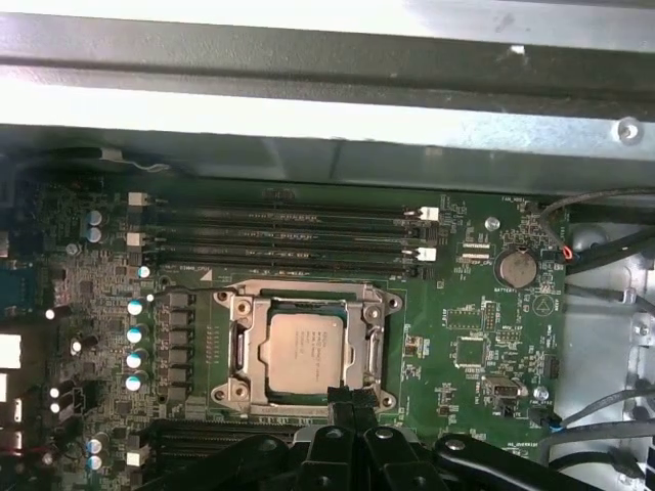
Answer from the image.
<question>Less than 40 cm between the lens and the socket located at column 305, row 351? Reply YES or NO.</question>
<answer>YES</answer>
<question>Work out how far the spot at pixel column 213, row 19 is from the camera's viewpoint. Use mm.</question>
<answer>roughly 71 mm</answer>
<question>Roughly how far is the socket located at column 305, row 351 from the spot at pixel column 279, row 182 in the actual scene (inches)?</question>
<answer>roughly 3.7 in</answer>
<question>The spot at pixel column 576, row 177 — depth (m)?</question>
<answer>roughly 0.168 m</answer>
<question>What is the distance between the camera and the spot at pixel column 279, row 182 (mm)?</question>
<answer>roughly 222 mm</answer>
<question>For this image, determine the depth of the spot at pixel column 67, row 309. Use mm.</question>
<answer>roughly 223 mm</answer>
